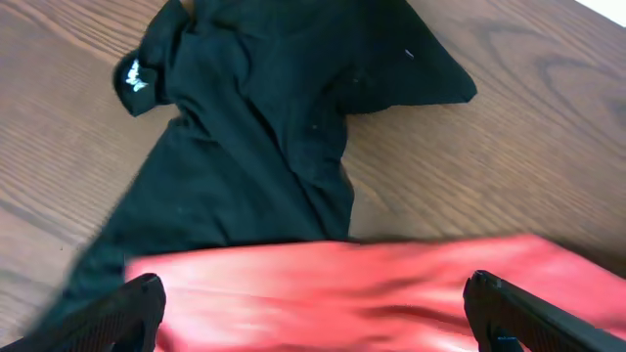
jaw tips to the dark cloth @ column 266, row 66 forward along the gripper's pointing direction: 29 centimeters
claw alignment to the red cloth @ column 329, row 296: Right 2 centimeters, then down 20 centimeters
left or right from the gripper to the dark cloth @ column 266, row 66: Left
tool-frame up/down offset to the dark cloth @ column 266, row 66: Up 3 centimeters
the red cloth @ column 329, row 296 approach-axis distance ahead of gripper: 18 centimeters
